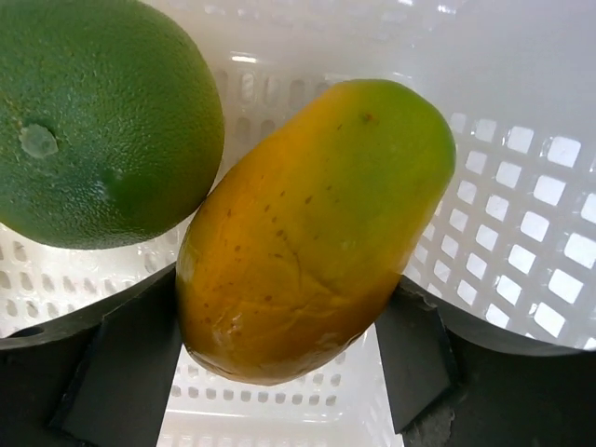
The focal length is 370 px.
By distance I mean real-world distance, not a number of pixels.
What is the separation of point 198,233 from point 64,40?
0.176 ft

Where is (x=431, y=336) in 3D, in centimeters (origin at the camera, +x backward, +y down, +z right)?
(-7.7, 2.3, 2.8)

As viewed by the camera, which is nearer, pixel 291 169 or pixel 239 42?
pixel 291 169

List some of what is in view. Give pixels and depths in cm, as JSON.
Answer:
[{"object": "green round fruit", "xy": [93, 121], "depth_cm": 8.3}, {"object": "yellow-green oblong fruit", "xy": [307, 233], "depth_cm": 8.6}]

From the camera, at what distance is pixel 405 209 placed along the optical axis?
92 mm

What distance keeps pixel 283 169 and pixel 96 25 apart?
54 millimetres

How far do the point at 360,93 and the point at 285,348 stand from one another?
68mm

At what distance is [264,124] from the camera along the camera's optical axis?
0.14 meters

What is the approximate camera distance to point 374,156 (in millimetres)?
87

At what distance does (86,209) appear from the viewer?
0.305ft

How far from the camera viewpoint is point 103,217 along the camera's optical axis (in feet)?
0.31

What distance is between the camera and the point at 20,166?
87mm

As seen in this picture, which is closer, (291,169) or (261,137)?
(291,169)

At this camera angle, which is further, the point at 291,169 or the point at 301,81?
the point at 301,81

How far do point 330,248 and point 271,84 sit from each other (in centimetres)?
7.8

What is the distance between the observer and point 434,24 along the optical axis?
0.13 meters

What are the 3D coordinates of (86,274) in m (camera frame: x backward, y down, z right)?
(-0.167, 0.021, -0.098)

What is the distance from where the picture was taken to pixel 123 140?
86 mm
